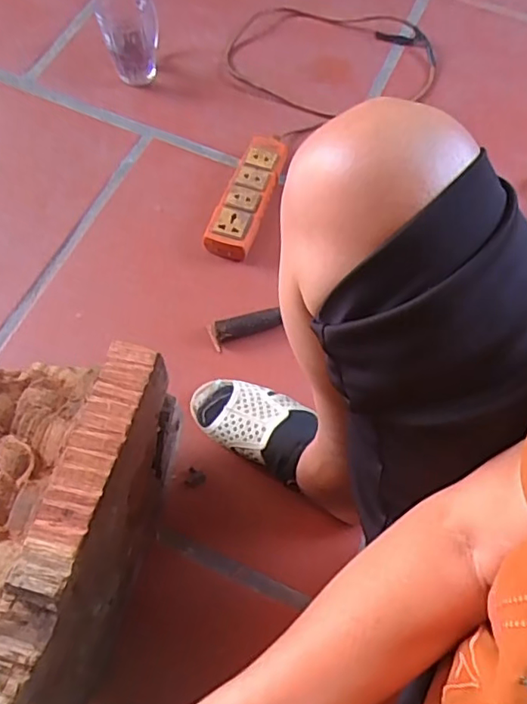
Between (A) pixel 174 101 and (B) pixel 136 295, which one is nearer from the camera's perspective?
(B) pixel 136 295

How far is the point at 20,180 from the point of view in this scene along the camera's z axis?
84.6 centimetres

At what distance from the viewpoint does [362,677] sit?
309 mm

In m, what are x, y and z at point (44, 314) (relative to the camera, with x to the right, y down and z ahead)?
(-0.285, -0.048, 0.747)

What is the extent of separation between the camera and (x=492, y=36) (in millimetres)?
976

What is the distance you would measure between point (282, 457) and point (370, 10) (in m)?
0.839

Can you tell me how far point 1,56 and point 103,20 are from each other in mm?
299

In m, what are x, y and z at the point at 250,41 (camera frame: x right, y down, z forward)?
(-0.023, -0.554, 1.020)

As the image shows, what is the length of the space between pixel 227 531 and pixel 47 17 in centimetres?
100.9

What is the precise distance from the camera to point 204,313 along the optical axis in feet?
2.458

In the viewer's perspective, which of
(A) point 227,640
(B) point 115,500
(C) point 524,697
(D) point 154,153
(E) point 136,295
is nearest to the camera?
(C) point 524,697

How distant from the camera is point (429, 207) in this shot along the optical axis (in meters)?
0.271

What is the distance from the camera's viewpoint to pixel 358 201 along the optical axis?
271 millimetres

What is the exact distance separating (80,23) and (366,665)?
102.5 cm

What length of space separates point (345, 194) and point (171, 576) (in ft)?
1.581

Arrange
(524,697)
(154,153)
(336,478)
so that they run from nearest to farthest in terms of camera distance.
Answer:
(524,697) < (336,478) < (154,153)

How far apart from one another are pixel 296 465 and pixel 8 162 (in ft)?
2.049

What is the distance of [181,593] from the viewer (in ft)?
1.999

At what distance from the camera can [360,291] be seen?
294 mm

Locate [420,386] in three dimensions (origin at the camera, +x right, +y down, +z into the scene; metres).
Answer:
(0.085, 0.019, 0.309)

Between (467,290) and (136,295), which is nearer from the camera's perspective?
(467,290)

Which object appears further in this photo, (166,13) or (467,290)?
(166,13)

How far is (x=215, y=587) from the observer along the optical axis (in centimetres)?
61.1
